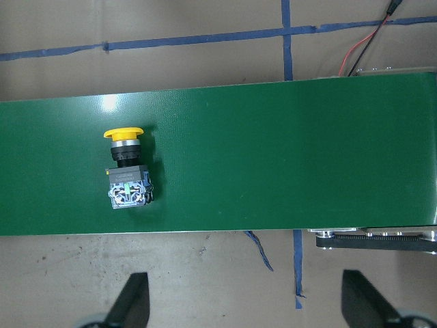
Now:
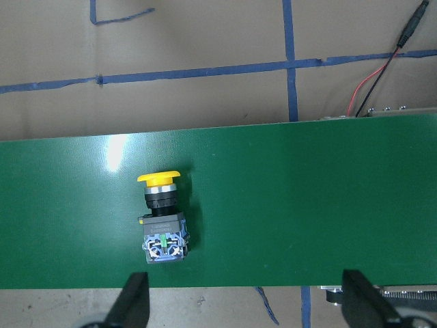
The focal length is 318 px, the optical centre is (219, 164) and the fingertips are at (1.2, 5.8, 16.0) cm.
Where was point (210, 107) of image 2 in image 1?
[210, 72]
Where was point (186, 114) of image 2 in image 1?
[187, 79]
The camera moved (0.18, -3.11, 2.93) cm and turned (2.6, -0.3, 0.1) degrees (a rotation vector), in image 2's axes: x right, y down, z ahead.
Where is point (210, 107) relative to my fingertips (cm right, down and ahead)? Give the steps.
In image 1: (210, 72)
Lens distortion: small
With the camera's turn undone = (210, 72) rotated by (-2.6, 0.3, -0.1) degrees = (212, 87)
Shift in y = 87 - 107 = -20 px
Pixels from centre = 87 - 164 = -77 px
Depth = (focal length · move down - pixels from centre · move ahead) / shift = (318 · (-3.11) - (-77) · 2.93) / (-20) = (-988.98 - (-225.61)) / (-20) = -763.37 / (-20) = 38.2 cm
Right of the camera = (x - centre x) · depth / focal length = (210 - 219) · 38.2 / 318 = -1.1 cm
Down from the camera = (y - centre y) · depth / focal length = (107 - 164) · 38.2 / 318 = -6.8 cm
Offset = (right, down, depth) - fingertips = (-1.1, -6.8, 38.2) - (1.2, 5.8, 16.0) = (-2.3, -12.6, 22.2) cm
Would the fingertips close on that exact spot? no
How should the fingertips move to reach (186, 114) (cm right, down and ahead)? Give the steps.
In image 1: (187, 79)
Lens distortion: small
With the camera's turn undone = (187, 79) rotated by (-2.6, 0.3, -0.1) degrees = (189, 94)
Shift in y = 94 - 114 = -20 px
Pixels from centre = 94 - 164 = -70 px
Depth = (focal length · move down - pixels from centre · move ahead) / shift = (318 · (-3.11) - (-70) · 2.93) / (-20) = (-988.98 - (-205.1)) / (-20) = -783.88 / (-20) = 39.2 cm
Right of the camera = (x - centre x) · depth / focal length = (186 - 219) · 39.2 / 318 = -4.1 cm
Down from the camera = (y - centre y) · depth / focal length = (114 - 164) · 39.2 / 318 = -6.2 cm
Offset = (right, down, depth) - fingertips = (-4.1, -6.2, 39.2) - (1.2, 5.8, 16.0) = (-5.3, -12.0, 23.2) cm
Would the fingertips close on that exact spot? no
